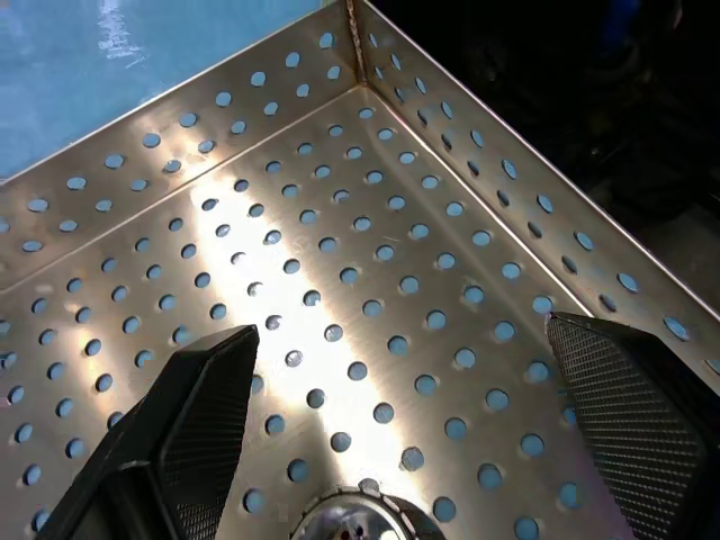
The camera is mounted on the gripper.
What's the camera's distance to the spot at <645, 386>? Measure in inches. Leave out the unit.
2.7
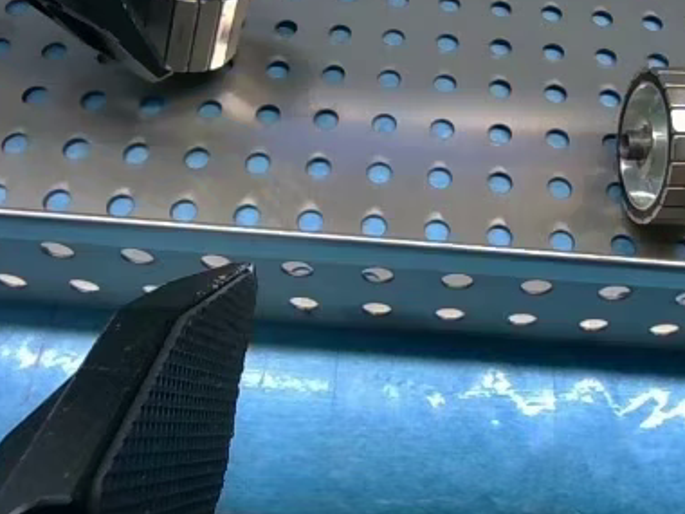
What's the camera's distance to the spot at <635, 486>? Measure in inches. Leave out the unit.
5.9
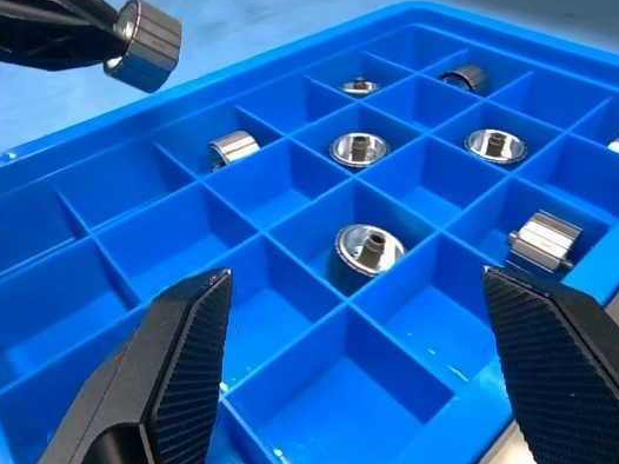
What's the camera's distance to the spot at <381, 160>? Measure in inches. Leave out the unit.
9.6
